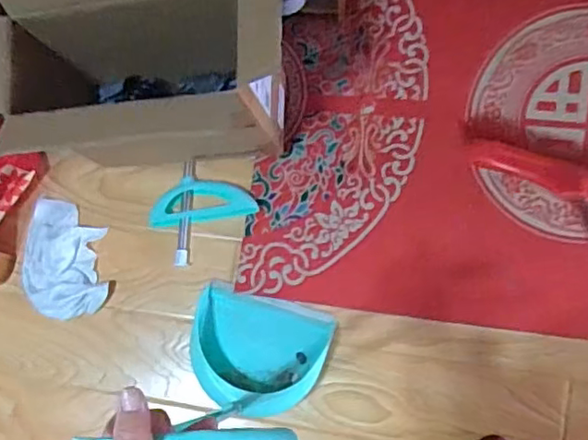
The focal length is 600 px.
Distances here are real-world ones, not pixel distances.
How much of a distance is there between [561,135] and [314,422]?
66.5 cm

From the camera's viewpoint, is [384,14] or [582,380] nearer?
[582,380]

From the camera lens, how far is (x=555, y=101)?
113.9cm

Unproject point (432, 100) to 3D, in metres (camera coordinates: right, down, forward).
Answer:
(0.247, -0.214, 1.162)

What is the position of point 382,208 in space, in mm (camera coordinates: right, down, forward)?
(159, -18, 1136)

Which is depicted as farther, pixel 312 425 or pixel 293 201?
pixel 293 201

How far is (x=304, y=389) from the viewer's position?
1.060 meters

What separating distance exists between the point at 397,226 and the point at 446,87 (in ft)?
0.883

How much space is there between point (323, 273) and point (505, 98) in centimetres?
44.2

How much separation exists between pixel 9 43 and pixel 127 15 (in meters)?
0.216

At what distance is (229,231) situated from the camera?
3.741 ft

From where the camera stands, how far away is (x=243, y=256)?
44.60 inches

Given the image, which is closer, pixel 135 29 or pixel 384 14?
pixel 135 29

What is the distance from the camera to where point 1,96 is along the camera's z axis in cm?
88.6

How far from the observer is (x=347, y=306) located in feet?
3.648

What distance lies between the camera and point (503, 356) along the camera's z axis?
1102 mm

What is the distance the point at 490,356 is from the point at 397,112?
47.3 cm

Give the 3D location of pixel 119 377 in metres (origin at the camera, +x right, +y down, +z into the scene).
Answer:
(-0.335, 0.303, 1.109)

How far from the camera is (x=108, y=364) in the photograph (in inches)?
44.06

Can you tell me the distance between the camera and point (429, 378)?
1.112m

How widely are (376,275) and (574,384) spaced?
378 mm
